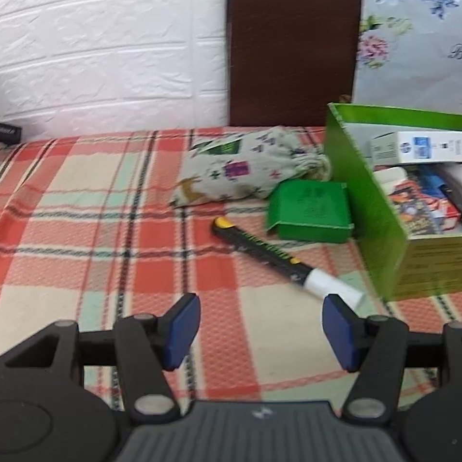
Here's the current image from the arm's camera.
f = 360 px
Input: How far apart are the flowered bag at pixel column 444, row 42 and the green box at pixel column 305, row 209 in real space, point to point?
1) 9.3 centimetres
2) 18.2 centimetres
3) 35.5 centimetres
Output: 3
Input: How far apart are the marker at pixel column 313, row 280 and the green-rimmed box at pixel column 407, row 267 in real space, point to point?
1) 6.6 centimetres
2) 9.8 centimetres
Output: 1
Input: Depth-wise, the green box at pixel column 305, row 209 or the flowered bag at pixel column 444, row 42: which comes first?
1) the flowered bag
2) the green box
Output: 2
